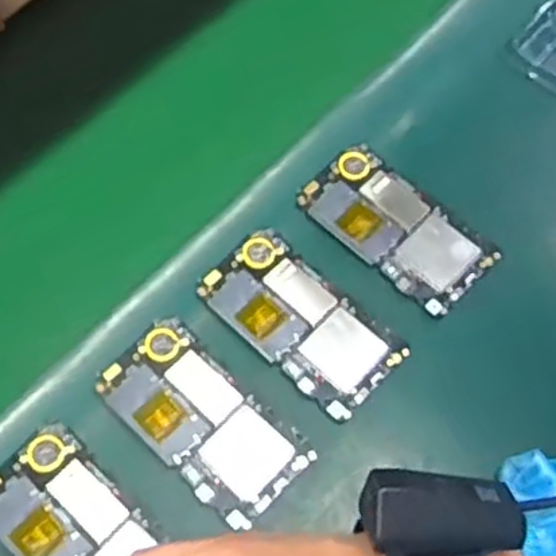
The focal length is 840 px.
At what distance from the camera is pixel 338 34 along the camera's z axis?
67.5cm

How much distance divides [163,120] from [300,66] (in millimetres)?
119

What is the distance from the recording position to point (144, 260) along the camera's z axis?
2.274ft

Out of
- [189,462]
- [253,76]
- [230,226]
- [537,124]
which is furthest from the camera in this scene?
[253,76]

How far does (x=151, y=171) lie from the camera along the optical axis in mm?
685

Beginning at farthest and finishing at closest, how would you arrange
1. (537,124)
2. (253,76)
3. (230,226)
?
(253,76)
(537,124)
(230,226)

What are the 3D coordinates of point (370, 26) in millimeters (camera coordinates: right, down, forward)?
(74, -202, 682)

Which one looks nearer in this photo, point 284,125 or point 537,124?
point 537,124

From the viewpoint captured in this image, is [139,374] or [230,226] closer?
[139,374]

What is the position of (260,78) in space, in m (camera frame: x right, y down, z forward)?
(-0.014, -0.161, 0.681)

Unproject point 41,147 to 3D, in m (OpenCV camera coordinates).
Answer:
(-0.186, -0.102, 0.657)

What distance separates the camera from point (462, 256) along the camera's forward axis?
541mm

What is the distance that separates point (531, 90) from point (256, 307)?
261mm

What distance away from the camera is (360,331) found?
518mm

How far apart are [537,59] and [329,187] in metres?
0.192

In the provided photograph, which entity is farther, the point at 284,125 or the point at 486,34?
the point at 284,125

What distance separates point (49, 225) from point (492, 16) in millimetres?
375

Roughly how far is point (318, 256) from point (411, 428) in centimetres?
12.3

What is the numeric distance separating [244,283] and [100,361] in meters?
0.101

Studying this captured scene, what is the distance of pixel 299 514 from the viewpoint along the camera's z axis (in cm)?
47.0

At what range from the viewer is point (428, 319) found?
1.736 ft

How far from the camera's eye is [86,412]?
0.490 metres

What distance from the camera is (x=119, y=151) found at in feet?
2.218
